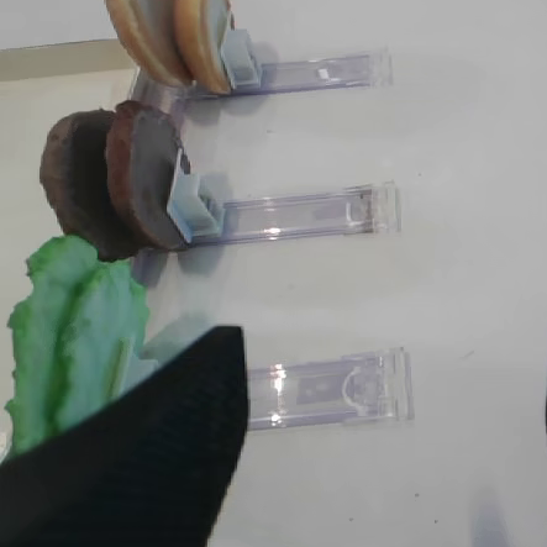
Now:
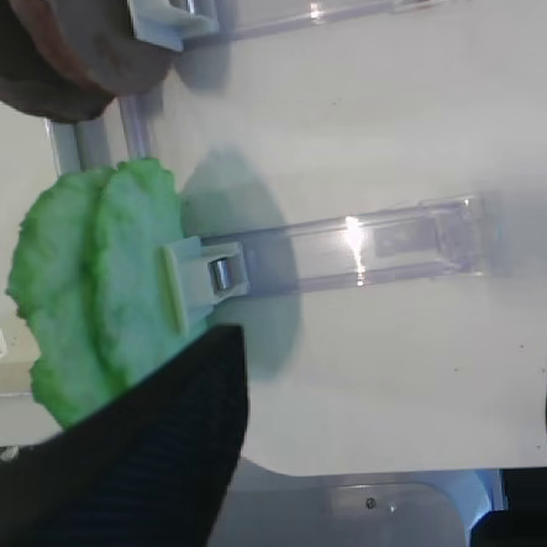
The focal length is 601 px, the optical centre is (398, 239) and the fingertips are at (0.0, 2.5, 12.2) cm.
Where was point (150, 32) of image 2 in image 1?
[174, 214]
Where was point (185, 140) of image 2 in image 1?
[166, 305]
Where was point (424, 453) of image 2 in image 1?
out of view
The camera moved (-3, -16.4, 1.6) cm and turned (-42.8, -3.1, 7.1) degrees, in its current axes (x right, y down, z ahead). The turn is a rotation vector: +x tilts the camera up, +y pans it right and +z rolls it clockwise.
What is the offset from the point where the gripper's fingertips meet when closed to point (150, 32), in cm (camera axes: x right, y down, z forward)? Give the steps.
In image 1: (174, 214)
Lens distortion: small
With the camera's turn undone = (174, 214) rotated by (42.8, 3.1, -7.1) degrees = (97, -310)
Shift in y = -310 - 32 = -342 px
Pixels from centre = -310 - 239 = -549 px
Depth = (focal length · move down - pixels from centre · move ahead) / shift = (601 · (-16.4) - (-549) · 1.6) / (-342) = (-9856.4 - (-878.4)) / (-342) = -8978 / (-342) = 26.3 cm
Right of the camera ≈ -10.8 cm
Down from the camera ≈ -8.9 cm
From the fingertips = (right, down, depth) - fingertips = (-10.8, -8.9, 26.3) - (0.0, 2.5, 12.2) = (-10.8, -11.4, 14.1) cm
If I closed now, would that point be between the fingertips? no
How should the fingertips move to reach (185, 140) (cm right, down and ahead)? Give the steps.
In image 1: (166, 305)
Lens distortion: small
With the camera's turn undone = (166, 305) rotated by (42.8, 3.1, -7.1) degrees = (139, -164)
Shift in y = -164 - 140 = -304 px
Pixels from centre = -164 - 239 = -403 px
Depth = (focal length · move down - pixels from centre · move ahead) / shift = (601 · (-16.4) - (-403) · 1.6) / (-304) = (-9856.4 - (-644.8)) / (-304) = -9211.6 / (-304) = 30.3 cm
Right of the camera = (x - centre x) · depth / focal length = (185 - 398) · 30.3 / 601 = -10.7 cm
Down from the camera = (y - centre y) · depth / focal length = (140 - 239) · 30.3 / 601 = -5.0 cm
From the fingertips = (right, down, depth) - fingertips = (-10.7, -5.0, 30.3) - (0.0, 2.5, 12.2) = (-10.7, -7.5, 18.1) cm
If I closed now, would that point be between the fingertips? no
